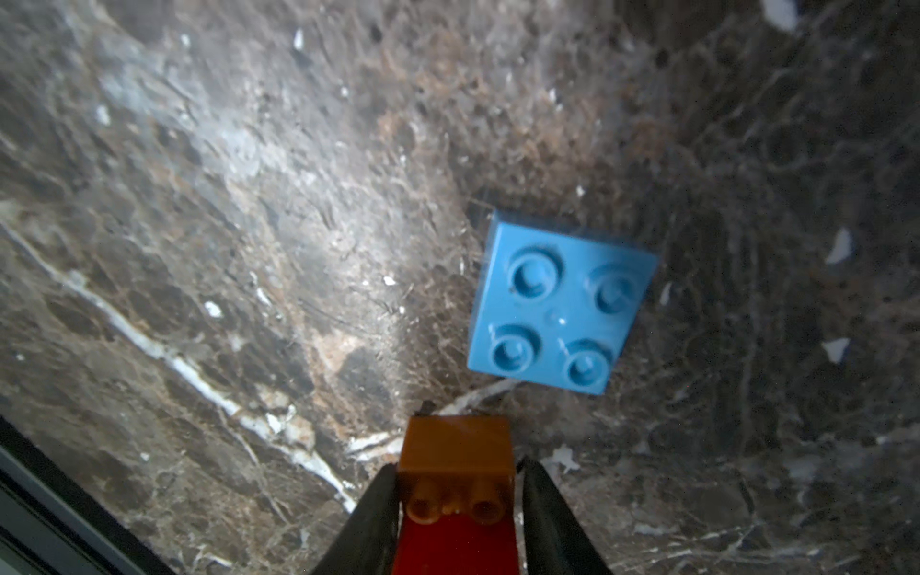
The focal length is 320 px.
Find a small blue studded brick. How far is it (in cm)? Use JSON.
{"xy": [563, 286], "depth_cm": 6.5}
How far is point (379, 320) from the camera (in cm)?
9.2
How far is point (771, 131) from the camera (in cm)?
7.1
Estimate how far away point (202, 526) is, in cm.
13.1
